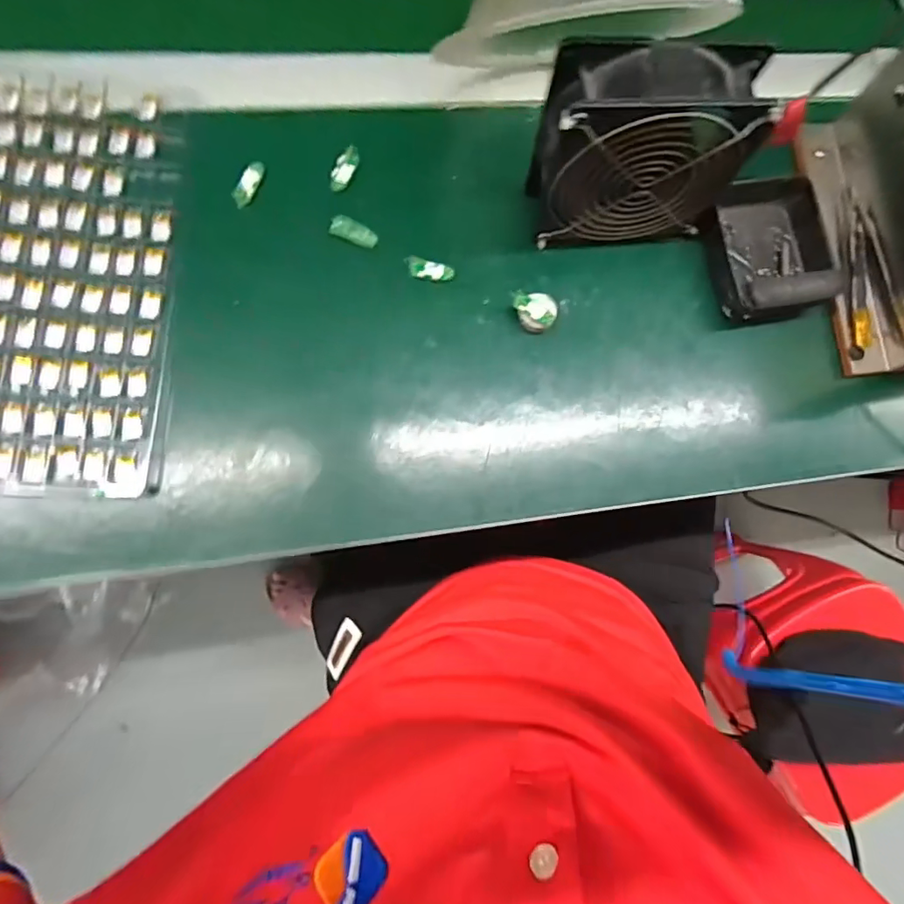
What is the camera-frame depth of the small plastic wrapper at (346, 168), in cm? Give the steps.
Edge pixels: (355, 146), (334, 192)
True span across the line of sight ≈ 3.4 cm
Span in pixels = √((355 − 334)² + (192 − 146)²) = 51 px
Focal length ≈ 520 px
Depth = focal length × true span ÷ span in pixels = 520 × 3.4 ÷ 51 = 34.7 cm
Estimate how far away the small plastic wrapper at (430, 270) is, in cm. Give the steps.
Edge pixels: (406, 263), (454, 276)
True span across the line of sight ≈ 3.4 cm
Span in pixels = √((454 − 406)² + (276 − 263)²) = 50 px
Depth = focal length × true span ÷ span in pixels = 520 × 3.4 ÷ 50 = 35.4 cm
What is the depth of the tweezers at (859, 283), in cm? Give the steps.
Edge pixels: (858, 208), (858, 361)
True span across the line of sight ≈ 11.4 cm
Span in pixels = 361 − 208 = 153 px
Depth = focal length × true span ÷ span in pixels = 520 × 11.4 ÷ 153 = 38.7 cm
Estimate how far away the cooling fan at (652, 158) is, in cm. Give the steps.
Edge pixels: (535, 138), (768, 138)
True span across the line of sight ≈ 14.3 cm
Span in pixels = 768 − 535 = 233 px
Depth = focal length × true span ÷ span in pixels = 520 × 14.3 ÷ 233 = 31.9 cm
